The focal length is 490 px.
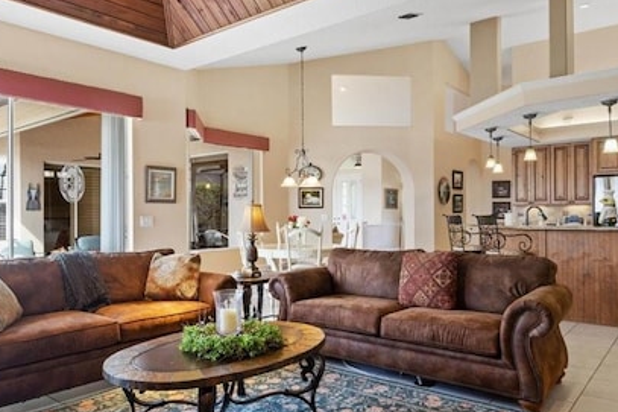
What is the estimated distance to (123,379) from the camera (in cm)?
222

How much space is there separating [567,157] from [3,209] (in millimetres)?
8557

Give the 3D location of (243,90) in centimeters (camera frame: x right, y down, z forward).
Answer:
(-112, -196, 833)

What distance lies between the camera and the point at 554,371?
3257 mm

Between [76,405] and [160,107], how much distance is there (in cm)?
350

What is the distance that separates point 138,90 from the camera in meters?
5.37

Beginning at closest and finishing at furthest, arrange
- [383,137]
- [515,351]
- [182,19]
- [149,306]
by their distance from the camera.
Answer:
1. [515,351]
2. [149,306]
3. [182,19]
4. [383,137]

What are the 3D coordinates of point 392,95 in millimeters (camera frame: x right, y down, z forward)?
(1471, -1959, 8735)

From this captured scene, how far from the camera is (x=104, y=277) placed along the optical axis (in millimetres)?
4005

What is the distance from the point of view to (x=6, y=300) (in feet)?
10.2

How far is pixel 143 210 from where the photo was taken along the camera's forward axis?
18.0ft

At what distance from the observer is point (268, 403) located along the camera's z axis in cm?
313

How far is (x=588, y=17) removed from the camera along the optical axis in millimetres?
7102

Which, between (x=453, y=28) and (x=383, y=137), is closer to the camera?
(x=453, y=28)

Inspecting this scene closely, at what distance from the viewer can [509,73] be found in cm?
936

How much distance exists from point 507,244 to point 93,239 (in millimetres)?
5077

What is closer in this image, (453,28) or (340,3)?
(340,3)

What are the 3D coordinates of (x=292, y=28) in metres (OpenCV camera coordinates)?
(-0.16, -1.71, 4.74)

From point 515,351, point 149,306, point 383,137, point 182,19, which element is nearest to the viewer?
point 515,351

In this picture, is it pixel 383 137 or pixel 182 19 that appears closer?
pixel 182 19

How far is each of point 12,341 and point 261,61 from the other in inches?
247

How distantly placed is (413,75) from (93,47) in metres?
5.37

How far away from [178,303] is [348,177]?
9580 millimetres
